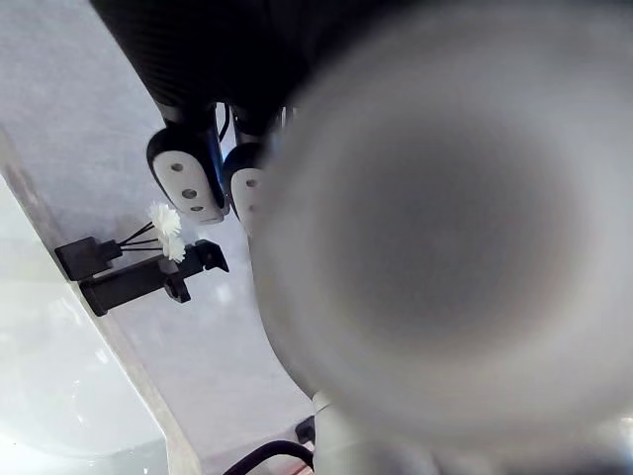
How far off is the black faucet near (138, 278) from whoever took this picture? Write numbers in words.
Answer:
Sixteen inches
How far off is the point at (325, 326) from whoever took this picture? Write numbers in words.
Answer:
Three inches
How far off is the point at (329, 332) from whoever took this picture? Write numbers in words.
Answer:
Three inches
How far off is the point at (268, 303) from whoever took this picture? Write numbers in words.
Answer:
Three inches
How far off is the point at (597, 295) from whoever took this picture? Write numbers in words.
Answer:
Two inches
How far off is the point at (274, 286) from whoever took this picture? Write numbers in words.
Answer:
Three inches
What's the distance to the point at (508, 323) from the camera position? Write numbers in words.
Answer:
Three inches
